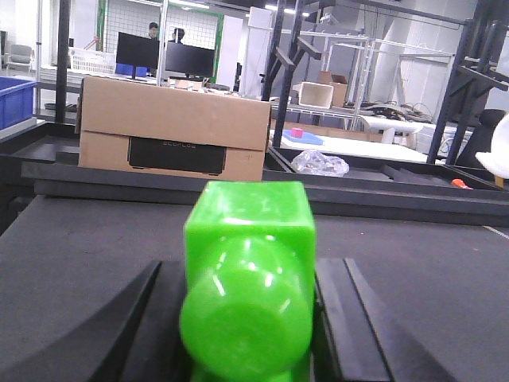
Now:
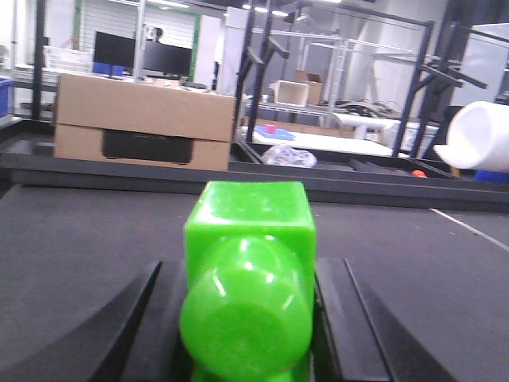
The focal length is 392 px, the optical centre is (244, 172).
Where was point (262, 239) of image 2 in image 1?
moved
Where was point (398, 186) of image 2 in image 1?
[447, 200]
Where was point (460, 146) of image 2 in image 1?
[503, 153]
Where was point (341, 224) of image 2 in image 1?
[388, 243]
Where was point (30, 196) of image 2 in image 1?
[53, 209]
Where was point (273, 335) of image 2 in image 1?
moved
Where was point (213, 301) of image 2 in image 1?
moved
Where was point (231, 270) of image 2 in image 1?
moved
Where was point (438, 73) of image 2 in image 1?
[479, 75]
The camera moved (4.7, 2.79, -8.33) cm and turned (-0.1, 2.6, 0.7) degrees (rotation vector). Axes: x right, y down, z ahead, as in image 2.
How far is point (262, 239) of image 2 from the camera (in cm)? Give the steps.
Match in image 1: it moved, so can't triangulate
Depth by eye ≈ 9.7 cm
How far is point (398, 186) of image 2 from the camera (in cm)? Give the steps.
Match in image 1: (447, 200)
Lens distortion: small
Corrected for the turn = (447, 200) rotated by (0.1, -2.6, -0.7) degrees = (425, 196)
Parallax in x = 425 − 398 = 27 px
Pixels from centre = 425 − 244 = 181 px
Depth = (focal length × move right − pixels from centre × move ahead) / parallax = (392 × 4.7 − 181 × (-8.33)) / 27 = (1842.4 − (-1507.73)) / 27 = 3350.13 / 27 = 124.1 cm
